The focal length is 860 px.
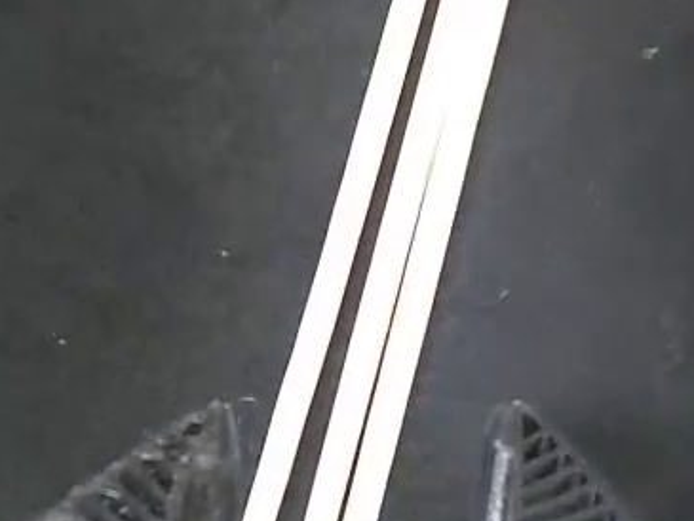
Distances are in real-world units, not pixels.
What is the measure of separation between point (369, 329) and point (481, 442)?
28 millimetres

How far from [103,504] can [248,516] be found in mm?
55

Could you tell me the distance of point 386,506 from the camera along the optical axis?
155mm

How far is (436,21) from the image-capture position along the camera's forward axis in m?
0.16

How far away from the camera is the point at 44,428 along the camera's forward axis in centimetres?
15.2

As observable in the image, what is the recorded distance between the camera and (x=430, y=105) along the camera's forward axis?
158 mm

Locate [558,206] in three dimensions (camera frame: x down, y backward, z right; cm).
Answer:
(-1.0, -15.9, 3.8)

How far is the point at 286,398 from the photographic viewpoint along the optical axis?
0.502ft

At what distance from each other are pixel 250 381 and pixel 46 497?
0.140 feet

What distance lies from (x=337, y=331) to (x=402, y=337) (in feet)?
0.04

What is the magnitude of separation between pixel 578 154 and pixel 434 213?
2.8cm

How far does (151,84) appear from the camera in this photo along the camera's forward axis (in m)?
0.16

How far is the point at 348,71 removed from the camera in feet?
0.52

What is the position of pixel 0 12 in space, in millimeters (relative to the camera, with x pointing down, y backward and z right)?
(-44, -155, -62)

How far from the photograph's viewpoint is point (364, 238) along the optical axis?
15.6 cm

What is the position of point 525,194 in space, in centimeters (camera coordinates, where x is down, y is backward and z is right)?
(-1.2, -15.9, 3.2)

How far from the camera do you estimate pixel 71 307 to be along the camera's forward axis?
0.15m
